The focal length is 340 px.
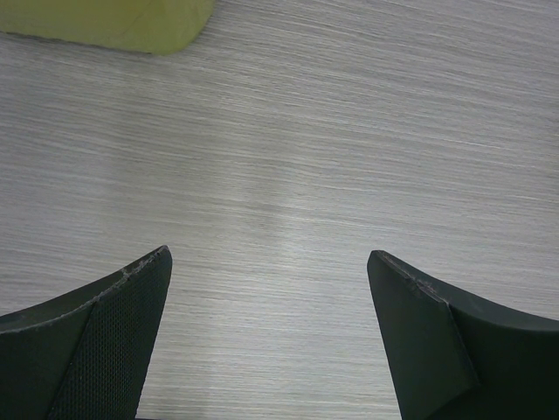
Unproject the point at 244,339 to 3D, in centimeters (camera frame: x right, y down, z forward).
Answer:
(-3.7, 13.2, 35.3)

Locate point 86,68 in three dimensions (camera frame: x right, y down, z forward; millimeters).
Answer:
(-184, -136, 323)

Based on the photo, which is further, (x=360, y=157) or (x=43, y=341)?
(x=360, y=157)

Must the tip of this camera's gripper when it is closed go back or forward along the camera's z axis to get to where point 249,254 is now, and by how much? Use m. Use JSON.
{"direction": "forward", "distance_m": 0.201}

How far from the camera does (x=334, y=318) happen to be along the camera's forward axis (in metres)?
0.365

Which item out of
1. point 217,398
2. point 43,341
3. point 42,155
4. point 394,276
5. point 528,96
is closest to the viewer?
point 43,341

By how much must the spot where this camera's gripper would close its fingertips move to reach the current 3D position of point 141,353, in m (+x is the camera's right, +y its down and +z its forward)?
(-0.043, 0.029, -0.035)

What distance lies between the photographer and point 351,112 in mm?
359

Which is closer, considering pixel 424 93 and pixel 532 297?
pixel 424 93

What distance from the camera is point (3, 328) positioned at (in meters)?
0.066

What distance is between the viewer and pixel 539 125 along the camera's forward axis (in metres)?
0.389

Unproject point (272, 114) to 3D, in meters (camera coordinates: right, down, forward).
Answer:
(-0.007, -0.099, 0.348)

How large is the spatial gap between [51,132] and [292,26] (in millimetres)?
256

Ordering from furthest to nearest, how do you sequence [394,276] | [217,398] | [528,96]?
[528,96] > [217,398] > [394,276]

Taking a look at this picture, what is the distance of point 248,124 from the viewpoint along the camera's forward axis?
1.132ft

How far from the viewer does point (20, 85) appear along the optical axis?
0.315 meters

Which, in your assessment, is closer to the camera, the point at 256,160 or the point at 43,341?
the point at 43,341

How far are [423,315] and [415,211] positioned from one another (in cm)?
29.9

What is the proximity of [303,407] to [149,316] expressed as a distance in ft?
1.002

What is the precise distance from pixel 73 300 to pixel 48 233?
28.9cm

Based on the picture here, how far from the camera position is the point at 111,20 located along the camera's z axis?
0.829 ft

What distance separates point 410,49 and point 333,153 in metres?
0.142

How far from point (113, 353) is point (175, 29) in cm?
27.1

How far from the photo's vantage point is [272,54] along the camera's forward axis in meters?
0.346

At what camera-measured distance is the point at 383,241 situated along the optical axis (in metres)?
0.369

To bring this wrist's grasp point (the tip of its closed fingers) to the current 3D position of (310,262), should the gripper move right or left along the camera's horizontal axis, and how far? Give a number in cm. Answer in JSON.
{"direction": "right", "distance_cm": 3.5}

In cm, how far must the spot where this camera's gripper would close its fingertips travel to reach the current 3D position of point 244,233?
20.2
